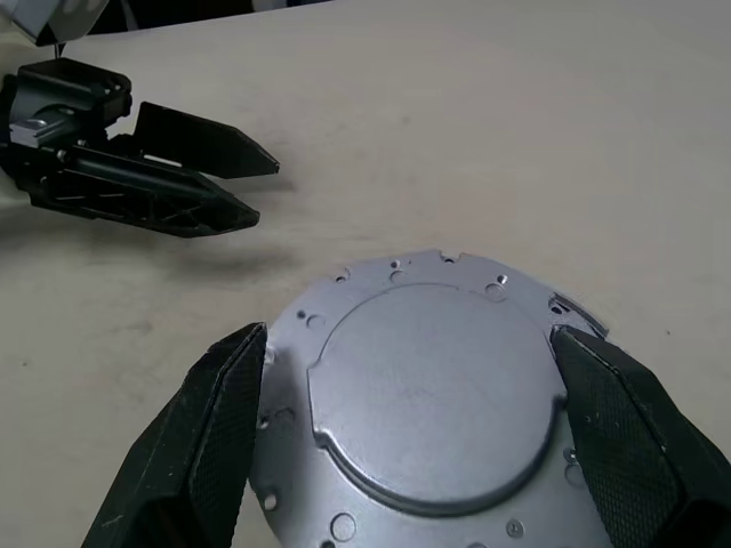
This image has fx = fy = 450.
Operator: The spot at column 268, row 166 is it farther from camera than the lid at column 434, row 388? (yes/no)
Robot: yes
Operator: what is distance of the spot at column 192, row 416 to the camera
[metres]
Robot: Roughly 0.069 metres.
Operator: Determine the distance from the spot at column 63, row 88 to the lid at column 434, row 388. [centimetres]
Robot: My estimate is 18.2 centimetres.
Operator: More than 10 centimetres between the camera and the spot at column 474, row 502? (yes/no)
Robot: no
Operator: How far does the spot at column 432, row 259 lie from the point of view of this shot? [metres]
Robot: Looks like 0.122 metres.
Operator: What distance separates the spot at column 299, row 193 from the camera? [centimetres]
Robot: Looks like 24.6 centimetres.
